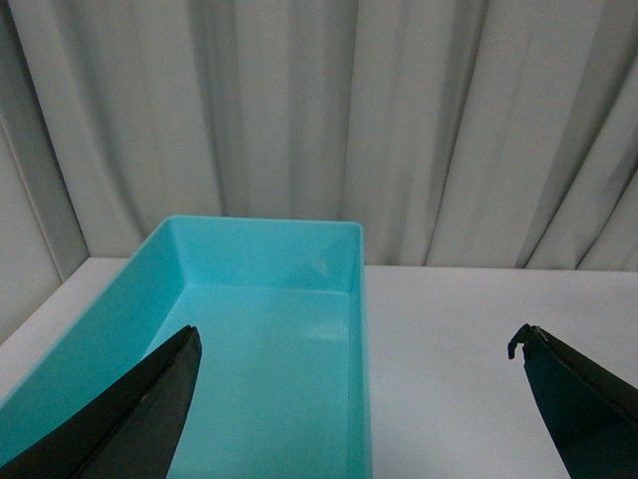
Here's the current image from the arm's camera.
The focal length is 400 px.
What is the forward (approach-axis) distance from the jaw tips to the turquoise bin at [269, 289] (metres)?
Around 0.349 metres

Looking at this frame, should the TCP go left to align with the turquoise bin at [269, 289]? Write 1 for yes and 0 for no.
1

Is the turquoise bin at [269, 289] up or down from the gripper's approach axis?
Down

